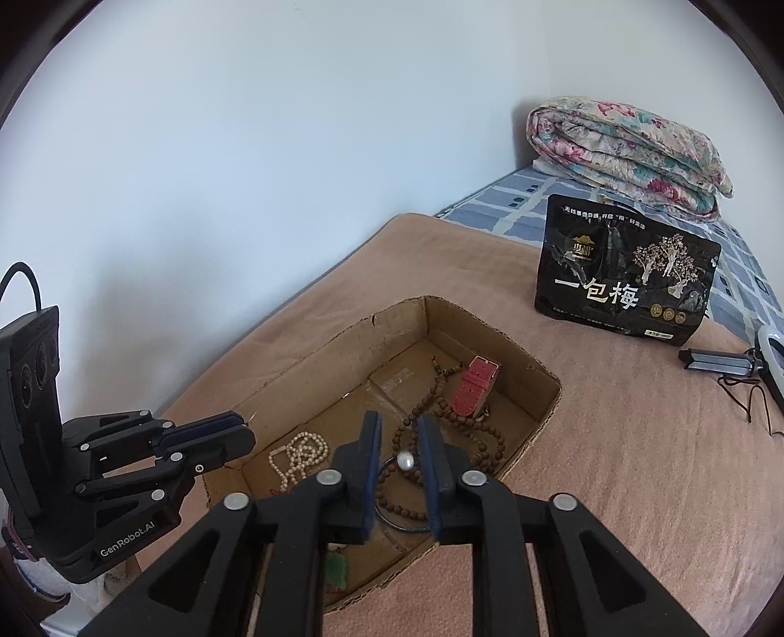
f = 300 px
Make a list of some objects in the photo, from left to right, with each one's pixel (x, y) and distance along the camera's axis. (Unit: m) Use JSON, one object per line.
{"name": "white pearl necklace", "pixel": [306, 450], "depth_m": 0.250}
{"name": "cardboard box", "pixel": [382, 363], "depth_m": 0.309}
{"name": "brown bead necklace", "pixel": [434, 403], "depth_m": 0.268}
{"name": "red leather strap", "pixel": [477, 381], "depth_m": 0.216}

